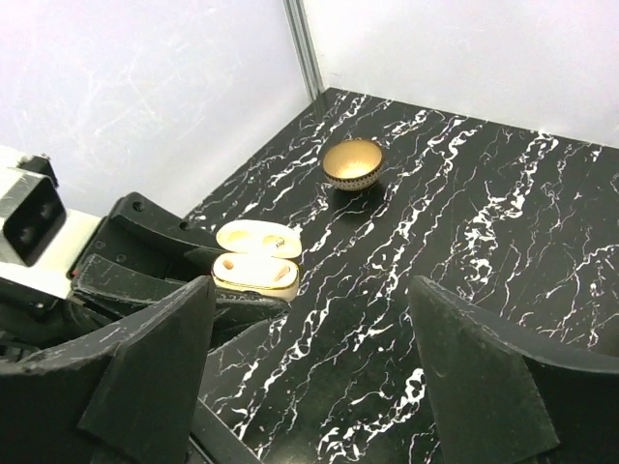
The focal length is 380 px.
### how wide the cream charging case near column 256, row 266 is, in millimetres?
The cream charging case near column 256, row 266 has a width of 45 mm.

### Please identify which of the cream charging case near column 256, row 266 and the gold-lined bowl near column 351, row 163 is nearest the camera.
Between the cream charging case near column 256, row 266 and the gold-lined bowl near column 351, row 163, the lens is nearest to the cream charging case.

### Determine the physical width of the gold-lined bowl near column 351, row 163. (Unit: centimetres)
The width of the gold-lined bowl near column 351, row 163 is 10.5 cm.

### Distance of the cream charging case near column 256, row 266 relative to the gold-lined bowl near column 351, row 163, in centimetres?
Measured point to point, the gold-lined bowl near column 351, row 163 and the cream charging case near column 256, row 266 are 48.9 cm apart.

